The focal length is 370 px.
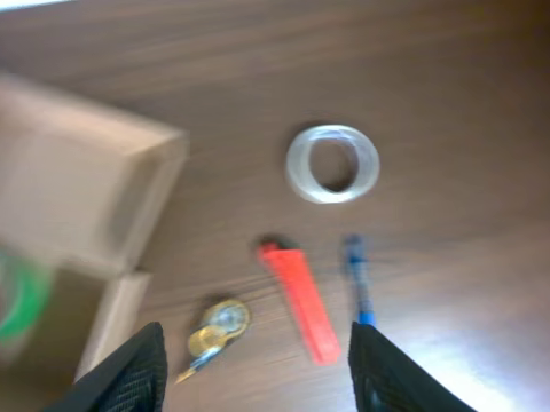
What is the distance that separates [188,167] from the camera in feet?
1.446

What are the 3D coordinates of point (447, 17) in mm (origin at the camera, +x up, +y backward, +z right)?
(267, -532, 244)

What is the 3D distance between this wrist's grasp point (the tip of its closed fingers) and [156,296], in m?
0.344

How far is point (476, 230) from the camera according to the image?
1.552 ft

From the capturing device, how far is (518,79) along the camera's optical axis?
0.527m

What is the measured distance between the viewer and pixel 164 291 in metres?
0.410

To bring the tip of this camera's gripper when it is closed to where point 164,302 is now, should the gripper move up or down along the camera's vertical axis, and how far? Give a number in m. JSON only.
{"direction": "down", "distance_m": 0.073}

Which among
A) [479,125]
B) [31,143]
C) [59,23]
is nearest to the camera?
[31,143]

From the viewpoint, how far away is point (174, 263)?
417 millimetres

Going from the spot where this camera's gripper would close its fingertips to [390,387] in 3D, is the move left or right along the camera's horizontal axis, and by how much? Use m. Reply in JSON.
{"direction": "right", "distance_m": 0.025}

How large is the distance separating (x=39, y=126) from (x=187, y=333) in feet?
0.979

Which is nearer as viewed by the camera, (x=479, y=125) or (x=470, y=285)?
(x=470, y=285)

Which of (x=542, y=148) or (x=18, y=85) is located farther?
(x=542, y=148)

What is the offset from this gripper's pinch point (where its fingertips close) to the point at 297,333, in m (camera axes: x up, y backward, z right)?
(-0.109, -0.325, 0.029)

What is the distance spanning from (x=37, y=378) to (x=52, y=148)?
25.3 cm

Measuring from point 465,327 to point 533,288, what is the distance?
0.104 metres

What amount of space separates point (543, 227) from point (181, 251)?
1.498ft

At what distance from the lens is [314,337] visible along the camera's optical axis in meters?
0.413

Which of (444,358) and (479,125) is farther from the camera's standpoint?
(479,125)

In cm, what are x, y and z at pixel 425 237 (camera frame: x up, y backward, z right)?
(-3.9, -46.2, 18.4)

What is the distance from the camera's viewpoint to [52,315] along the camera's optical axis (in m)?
0.389

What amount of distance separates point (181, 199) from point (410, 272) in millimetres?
286

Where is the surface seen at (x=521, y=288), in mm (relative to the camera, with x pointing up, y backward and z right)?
(-102, -466, 304)

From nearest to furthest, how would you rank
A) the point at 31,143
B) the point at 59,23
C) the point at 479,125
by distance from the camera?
the point at 31,143
the point at 59,23
the point at 479,125

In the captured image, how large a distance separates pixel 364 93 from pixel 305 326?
0.304 metres

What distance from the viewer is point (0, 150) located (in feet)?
1.363

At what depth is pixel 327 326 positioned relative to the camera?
0.418 meters
